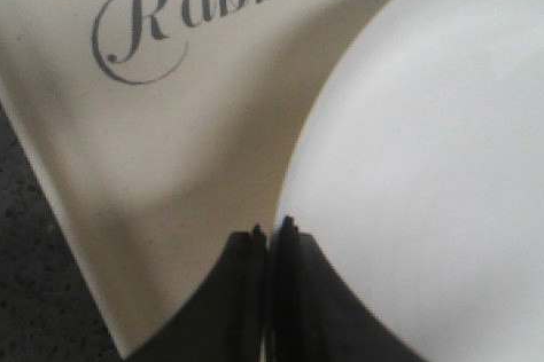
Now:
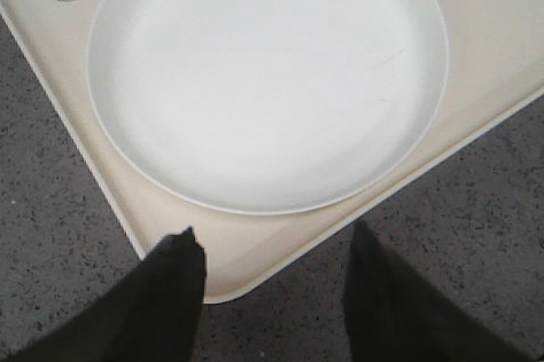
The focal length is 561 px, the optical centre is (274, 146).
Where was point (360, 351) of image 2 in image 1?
on the gripper
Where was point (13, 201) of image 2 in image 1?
out of view
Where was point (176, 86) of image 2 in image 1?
hidden
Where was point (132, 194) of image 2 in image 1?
out of view
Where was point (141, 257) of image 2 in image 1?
out of view
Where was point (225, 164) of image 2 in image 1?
out of view
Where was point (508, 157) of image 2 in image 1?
out of view
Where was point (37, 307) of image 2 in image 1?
out of view
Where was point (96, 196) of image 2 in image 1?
out of view
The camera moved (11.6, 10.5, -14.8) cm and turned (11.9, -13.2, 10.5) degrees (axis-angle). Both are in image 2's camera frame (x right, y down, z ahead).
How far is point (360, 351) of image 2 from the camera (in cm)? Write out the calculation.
Same point in image 1: it moves with the camera, so can't triangulate
Estimated depth ≈ 11.1 cm
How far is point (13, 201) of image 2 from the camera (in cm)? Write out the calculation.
Same point in image 1: out of view, so can't triangulate
Estimated depth ≈ 27.9 cm
